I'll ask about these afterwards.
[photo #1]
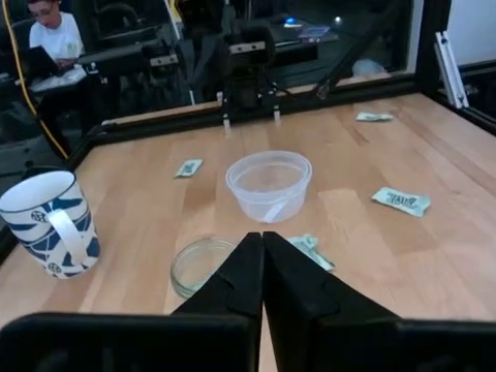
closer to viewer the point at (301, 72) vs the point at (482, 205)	The point at (482, 205)
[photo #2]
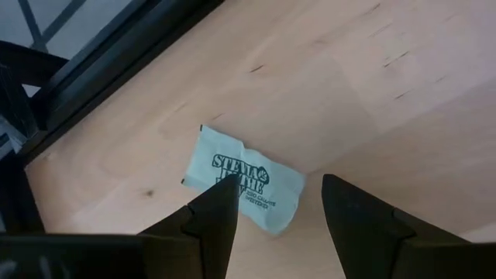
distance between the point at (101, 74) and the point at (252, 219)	4.3 inches
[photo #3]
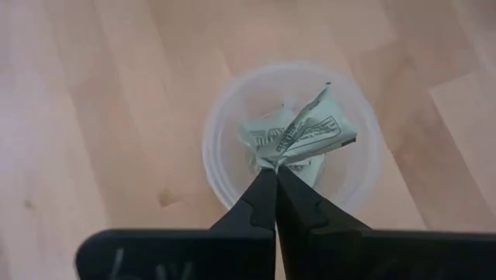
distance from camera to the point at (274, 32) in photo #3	8.6 inches
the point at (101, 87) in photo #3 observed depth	8.9 inches
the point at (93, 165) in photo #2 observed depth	5.8 inches
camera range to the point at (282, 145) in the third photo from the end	23.3 inches
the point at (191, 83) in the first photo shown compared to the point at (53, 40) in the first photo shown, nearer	The point at (191, 83) in the first photo shown
